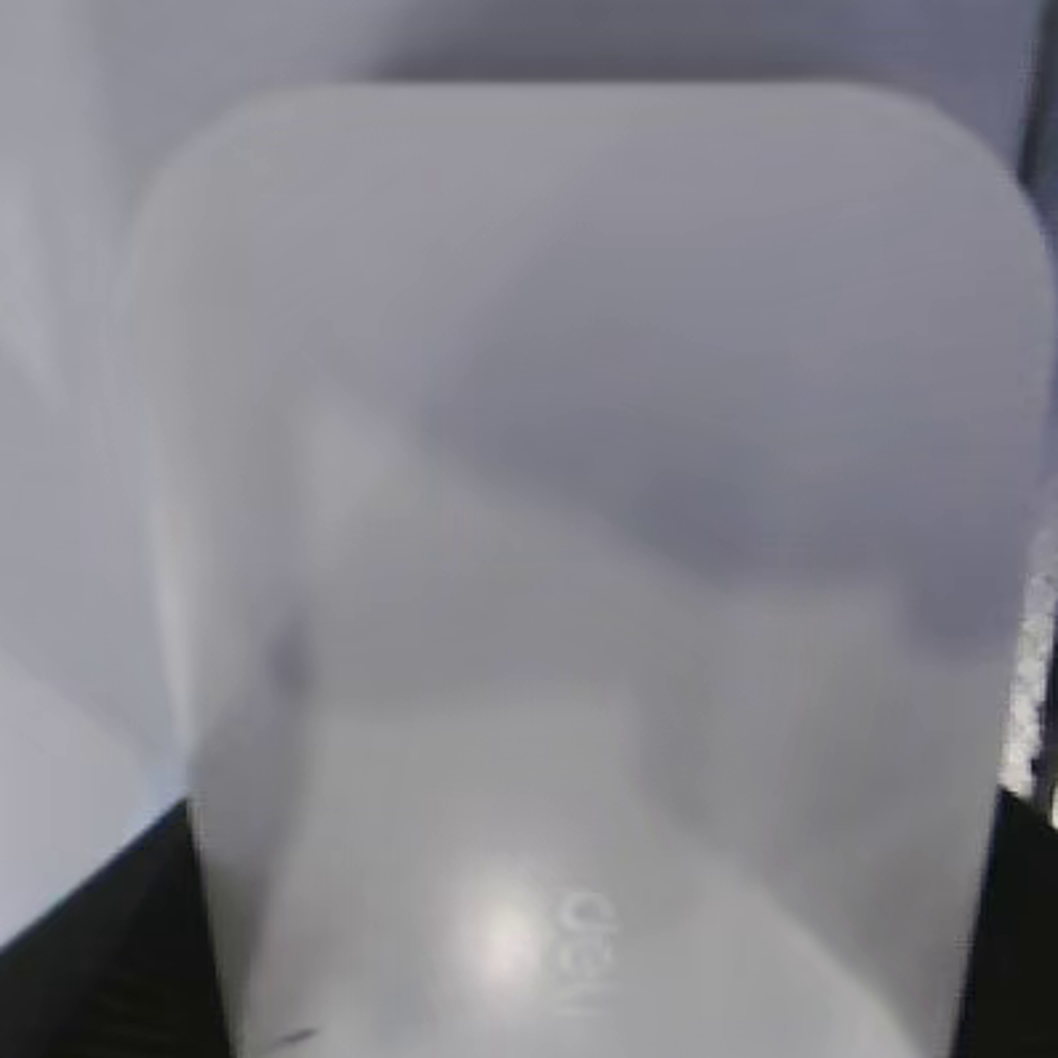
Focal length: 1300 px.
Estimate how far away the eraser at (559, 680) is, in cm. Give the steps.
True span ≈ 5.9 cm
Opposite edges: (177, 680), (1008, 680)
Span in pixels = 1008 − 177 = 831 px
Distance = focal length × true span ÷ span in pixels = 1300 × 5.9 ÷ 831 = 9.2 cm
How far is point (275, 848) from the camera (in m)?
0.099
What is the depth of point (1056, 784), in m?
0.142
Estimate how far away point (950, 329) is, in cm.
8.5
